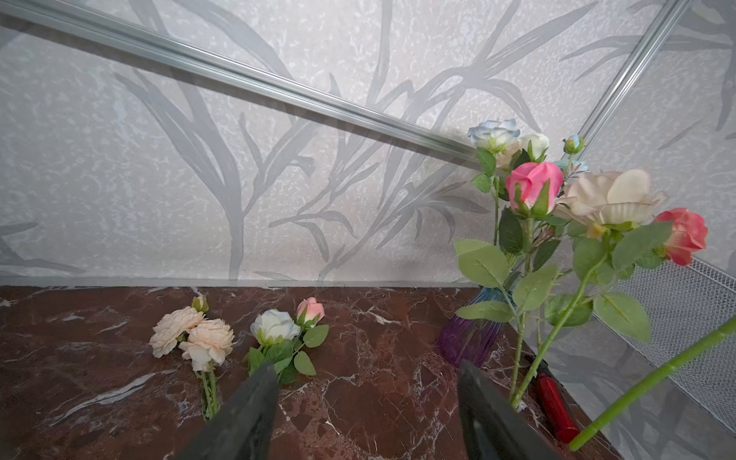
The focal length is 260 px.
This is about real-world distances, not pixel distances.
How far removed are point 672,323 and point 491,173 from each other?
477 mm

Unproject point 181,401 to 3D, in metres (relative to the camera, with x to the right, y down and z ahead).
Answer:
(-0.262, 0.228, 0.364)

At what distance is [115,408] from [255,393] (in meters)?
0.428

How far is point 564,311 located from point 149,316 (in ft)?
1.997

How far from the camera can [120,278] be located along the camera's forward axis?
0.482 m

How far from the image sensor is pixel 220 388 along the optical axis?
0.392 metres

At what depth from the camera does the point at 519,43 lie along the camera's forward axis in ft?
1.715

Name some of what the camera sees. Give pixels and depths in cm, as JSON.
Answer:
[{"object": "cream rose", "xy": [610, 196], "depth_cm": 25.6}, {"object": "purple-blue vase", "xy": [472, 338], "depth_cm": 55.3}, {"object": "pink bud", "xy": [311, 310], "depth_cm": 51.1}]

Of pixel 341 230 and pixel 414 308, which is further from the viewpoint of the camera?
pixel 414 308

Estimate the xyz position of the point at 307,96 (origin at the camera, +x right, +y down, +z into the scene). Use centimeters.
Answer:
(-9.7, -20.3, 42.1)

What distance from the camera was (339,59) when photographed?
0.435 m

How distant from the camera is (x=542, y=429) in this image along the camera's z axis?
0.523 meters

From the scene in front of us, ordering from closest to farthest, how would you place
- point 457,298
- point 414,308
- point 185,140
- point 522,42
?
point 185,140
point 522,42
point 414,308
point 457,298

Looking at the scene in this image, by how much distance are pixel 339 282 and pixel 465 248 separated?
463mm

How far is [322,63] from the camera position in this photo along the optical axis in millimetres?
429

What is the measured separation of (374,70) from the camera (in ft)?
1.514

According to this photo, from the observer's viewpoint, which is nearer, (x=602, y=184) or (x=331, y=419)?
(x=602, y=184)

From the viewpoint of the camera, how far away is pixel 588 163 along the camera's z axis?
0.703m
